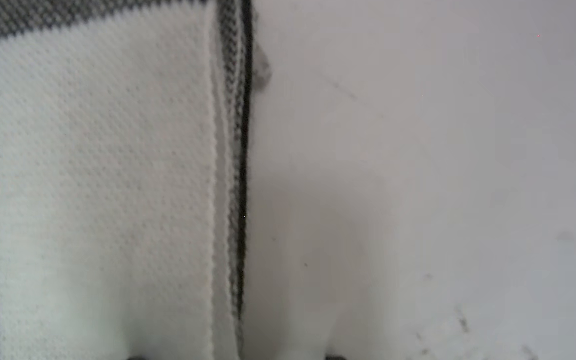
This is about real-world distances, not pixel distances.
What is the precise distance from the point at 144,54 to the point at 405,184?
2.76 inches

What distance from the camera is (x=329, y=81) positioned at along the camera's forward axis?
9.0cm

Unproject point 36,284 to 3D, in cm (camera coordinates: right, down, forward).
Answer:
(-7.1, 2.8, 8.2)

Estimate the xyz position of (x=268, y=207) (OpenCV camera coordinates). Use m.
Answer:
(-0.006, 0.007, 0.093)

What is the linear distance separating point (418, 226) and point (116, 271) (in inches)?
3.07

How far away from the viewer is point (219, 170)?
77 mm

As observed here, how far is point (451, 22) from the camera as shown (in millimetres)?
88

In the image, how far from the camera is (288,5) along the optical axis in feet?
0.292

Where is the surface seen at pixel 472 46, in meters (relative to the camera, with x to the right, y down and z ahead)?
(0.042, -0.029, 0.088)

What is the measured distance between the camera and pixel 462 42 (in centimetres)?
8.8

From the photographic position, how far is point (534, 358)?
9.3 cm

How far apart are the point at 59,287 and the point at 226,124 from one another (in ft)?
0.207

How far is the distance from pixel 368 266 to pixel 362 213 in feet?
0.043

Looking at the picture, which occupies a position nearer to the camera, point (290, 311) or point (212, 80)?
point (212, 80)

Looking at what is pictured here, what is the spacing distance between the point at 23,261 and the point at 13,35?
0.056 meters

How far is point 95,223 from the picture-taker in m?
0.078

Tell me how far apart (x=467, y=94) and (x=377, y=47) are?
2.3 cm

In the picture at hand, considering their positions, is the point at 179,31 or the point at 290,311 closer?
the point at 179,31

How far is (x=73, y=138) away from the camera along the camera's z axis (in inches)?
2.96

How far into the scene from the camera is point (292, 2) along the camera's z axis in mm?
89
